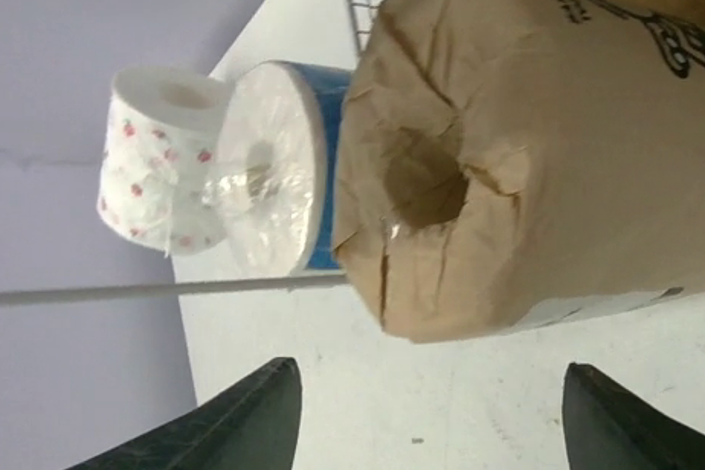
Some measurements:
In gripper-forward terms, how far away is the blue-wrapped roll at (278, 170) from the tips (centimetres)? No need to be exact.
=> 16 centimetres.
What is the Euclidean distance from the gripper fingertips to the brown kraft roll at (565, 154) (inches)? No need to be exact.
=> 2 inches.
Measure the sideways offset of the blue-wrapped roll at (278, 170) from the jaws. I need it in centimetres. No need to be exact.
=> Left: 7 centimetres.
